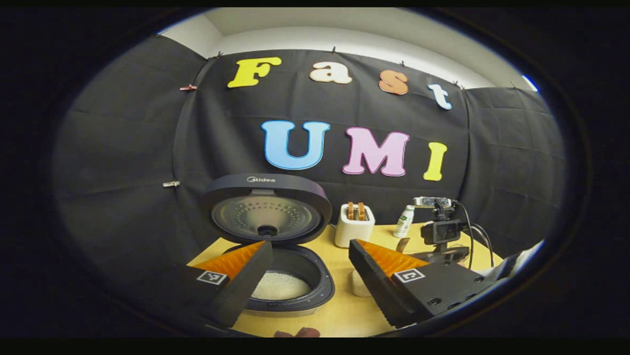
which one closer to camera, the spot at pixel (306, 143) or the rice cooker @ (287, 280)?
the rice cooker @ (287, 280)

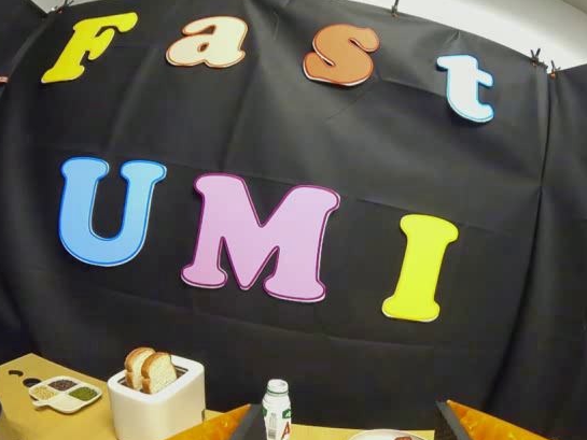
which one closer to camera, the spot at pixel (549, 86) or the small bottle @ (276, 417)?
the small bottle @ (276, 417)

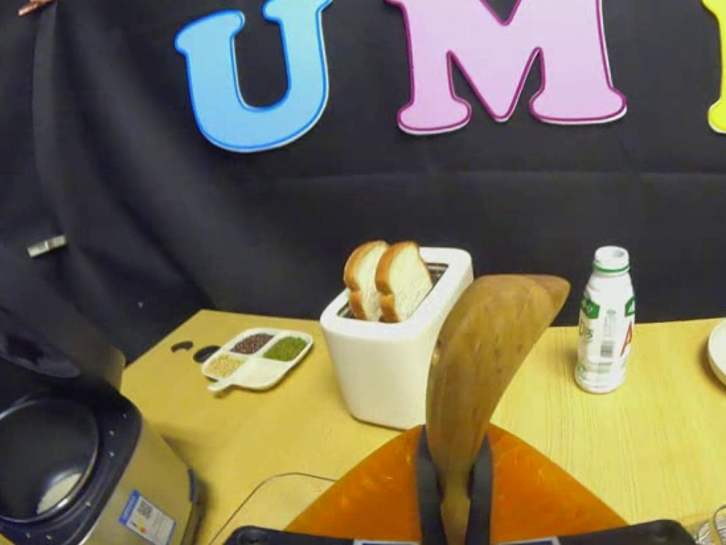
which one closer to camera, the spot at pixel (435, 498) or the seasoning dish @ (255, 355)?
the spot at pixel (435, 498)

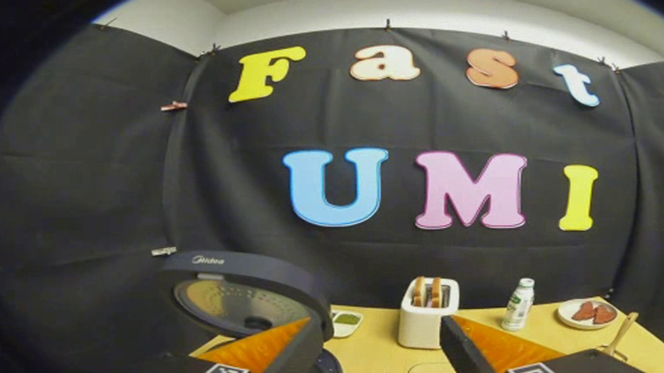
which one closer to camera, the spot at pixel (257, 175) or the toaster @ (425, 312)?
the toaster @ (425, 312)

